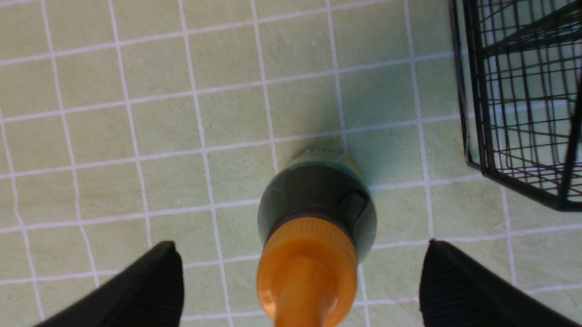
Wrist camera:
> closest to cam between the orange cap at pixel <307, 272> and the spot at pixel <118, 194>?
The orange cap at pixel <307, 272>, by the look of it.
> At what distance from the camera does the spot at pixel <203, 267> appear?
Its depth is about 0.279 meters.
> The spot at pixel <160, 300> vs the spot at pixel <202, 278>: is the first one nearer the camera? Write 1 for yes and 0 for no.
1
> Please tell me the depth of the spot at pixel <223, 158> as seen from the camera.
The camera is 0.268 meters from the spot at pixel <223, 158>.
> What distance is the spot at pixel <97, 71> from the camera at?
Looks like 0.269 meters.
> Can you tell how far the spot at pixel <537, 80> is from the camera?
It's 0.240 meters away.
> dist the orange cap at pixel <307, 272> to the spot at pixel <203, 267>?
Around 0.188 meters, point to point.
